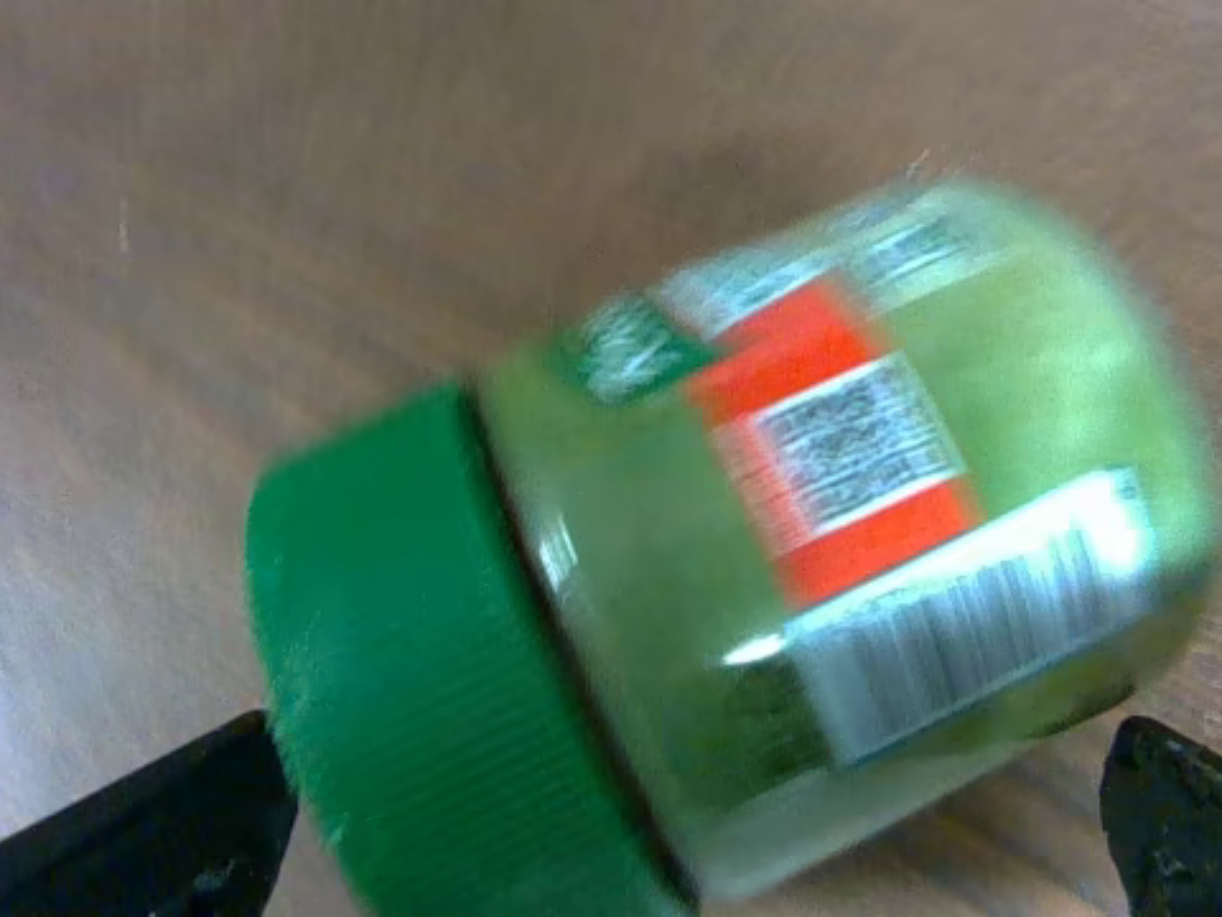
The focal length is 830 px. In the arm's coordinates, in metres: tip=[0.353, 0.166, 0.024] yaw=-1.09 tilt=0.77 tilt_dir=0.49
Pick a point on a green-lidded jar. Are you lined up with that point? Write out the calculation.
Green-lidded jar: at (729, 569)
Where the gripper would land if lowered straight down: (693, 758)
Offset right in the image ~ 0.003 m
Offset up in the image ~ 0.015 m
Image right, in the arm's axes = (cos(yaw), sin(yaw)) = (cos(-1.09), sin(-1.09)) = (0.462, -0.887)
Image up, in the arm's axes = (-sin(yaw), cos(yaw)) = (0.887, 0.462)
Move = offset right * image right + offset up * image up = 0.003 * (0.462, -0.887) + 0.015 * (0.887, 0.462) = (0.015, 0.004) m
Target = tip + move = (0.353, 0.166) + (0.015, 0.004) = (0.368, 0.170) m
Length of the move = sqrt(0.015**2 + 0.004**2) = 0.016 m
Lined up (within 0.02 m)? 0.016 < 0.02, so yes
